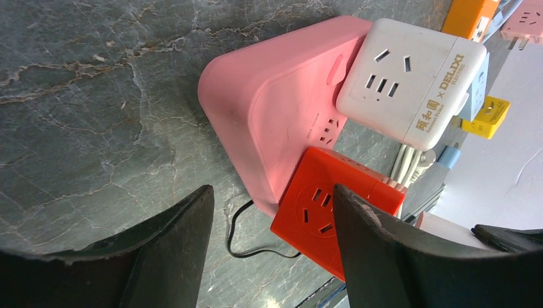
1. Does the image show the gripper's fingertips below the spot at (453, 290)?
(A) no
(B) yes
(A)
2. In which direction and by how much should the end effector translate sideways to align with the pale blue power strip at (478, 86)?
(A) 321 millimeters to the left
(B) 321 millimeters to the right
(B)
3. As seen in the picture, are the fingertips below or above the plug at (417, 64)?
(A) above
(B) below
(B)
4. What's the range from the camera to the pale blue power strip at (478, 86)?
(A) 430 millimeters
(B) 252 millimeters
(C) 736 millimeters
(A)
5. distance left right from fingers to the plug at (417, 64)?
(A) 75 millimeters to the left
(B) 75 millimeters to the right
(B)
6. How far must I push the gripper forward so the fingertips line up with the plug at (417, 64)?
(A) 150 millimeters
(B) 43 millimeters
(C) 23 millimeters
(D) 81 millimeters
(B)
